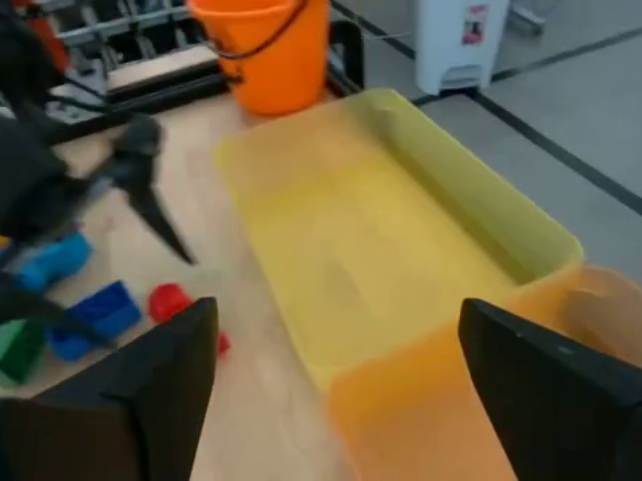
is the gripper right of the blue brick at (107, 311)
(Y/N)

Y

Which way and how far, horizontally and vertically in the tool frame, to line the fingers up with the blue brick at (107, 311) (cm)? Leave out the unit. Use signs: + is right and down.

(-16, 11)

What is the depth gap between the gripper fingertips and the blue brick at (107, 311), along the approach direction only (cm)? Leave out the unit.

19

